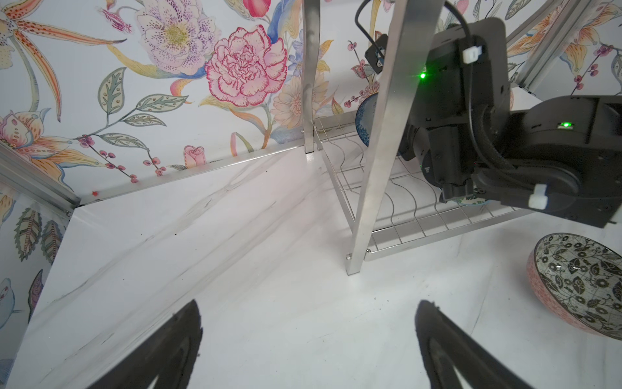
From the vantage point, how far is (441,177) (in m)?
0.217

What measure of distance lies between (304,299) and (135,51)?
1.471 ft

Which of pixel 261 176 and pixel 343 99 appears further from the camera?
pixel 343 99

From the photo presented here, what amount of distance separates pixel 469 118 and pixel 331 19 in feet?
1.129

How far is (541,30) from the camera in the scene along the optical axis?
0.546m

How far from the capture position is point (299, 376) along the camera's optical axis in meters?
0.279

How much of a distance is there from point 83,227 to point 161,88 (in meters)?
0.292

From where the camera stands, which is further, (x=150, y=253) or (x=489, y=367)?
(x=150, y=253)

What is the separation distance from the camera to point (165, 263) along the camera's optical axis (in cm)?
37.0

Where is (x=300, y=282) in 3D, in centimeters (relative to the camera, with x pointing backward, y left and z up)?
(-34.2, 1.6, -12.7)

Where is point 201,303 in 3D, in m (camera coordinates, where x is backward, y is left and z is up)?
(-0.332, 0.165, -0.153)

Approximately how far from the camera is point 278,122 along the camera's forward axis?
20.13 inches

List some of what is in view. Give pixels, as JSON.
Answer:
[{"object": "blue floral bowl", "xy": [366, 124]}]

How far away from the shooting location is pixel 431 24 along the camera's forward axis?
101 millimetres

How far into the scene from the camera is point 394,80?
0.118m

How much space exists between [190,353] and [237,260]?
0.962ft

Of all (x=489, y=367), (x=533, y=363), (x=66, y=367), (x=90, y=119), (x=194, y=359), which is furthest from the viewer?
(x=90, y=119)

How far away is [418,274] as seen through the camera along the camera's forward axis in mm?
340
